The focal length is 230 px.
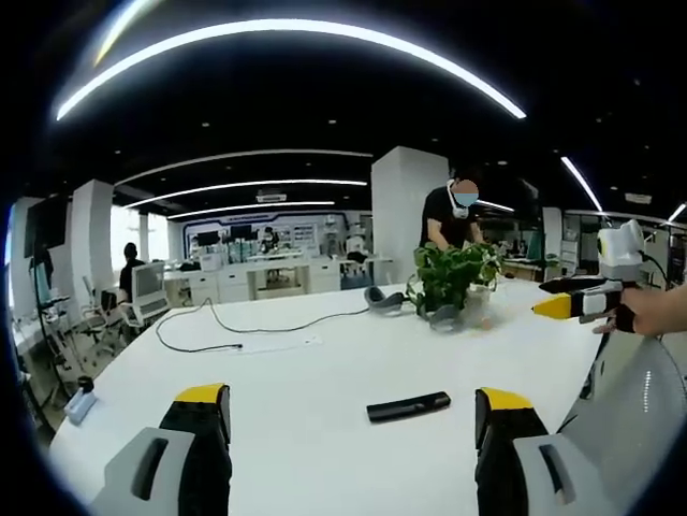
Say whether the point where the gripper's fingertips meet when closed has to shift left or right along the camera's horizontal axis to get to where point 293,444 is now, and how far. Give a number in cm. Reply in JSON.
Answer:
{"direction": "left", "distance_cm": 9.0}

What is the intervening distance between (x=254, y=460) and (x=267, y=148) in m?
3.726

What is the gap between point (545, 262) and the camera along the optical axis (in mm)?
1353

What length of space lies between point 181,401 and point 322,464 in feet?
0.848

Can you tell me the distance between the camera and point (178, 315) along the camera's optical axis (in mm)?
813

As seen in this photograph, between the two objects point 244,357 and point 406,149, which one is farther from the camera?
point 406,149

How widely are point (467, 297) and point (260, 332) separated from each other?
69.1 cm

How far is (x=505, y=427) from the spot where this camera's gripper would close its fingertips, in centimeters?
8.9

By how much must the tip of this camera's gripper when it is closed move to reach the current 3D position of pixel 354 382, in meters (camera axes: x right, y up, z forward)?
(0.001, -0.165, 0.313)

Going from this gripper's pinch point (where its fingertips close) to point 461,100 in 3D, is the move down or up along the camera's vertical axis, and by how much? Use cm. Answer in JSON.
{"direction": "up", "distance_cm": 200.0}

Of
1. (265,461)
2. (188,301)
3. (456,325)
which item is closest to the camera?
(265,461)

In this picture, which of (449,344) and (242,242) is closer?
(449,344)

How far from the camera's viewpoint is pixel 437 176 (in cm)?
311.6

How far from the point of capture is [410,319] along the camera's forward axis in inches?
30.70

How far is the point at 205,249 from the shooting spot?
416.1 centimetres

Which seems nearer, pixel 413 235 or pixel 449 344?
pixel 449 344

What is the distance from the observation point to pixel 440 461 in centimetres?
21.9

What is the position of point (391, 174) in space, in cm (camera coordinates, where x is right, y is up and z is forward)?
(54.3, 157.4, 317.7)

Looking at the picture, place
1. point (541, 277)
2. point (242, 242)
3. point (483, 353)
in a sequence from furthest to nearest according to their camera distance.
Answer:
point (242, 242) → point (541, 277) → point (483, 353)

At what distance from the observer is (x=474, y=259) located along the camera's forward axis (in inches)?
28.22

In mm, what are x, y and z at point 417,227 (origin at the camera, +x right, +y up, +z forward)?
(876, 724, 3105)

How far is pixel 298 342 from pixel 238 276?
2.157 m

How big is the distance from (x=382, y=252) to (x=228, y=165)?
3.151 m

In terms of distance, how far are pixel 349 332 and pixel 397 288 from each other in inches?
25.10

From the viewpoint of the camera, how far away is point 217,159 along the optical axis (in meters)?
2.887

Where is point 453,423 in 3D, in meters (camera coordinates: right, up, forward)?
(0.160, -0.236, 0.291)

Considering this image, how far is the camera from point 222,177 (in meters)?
3.703
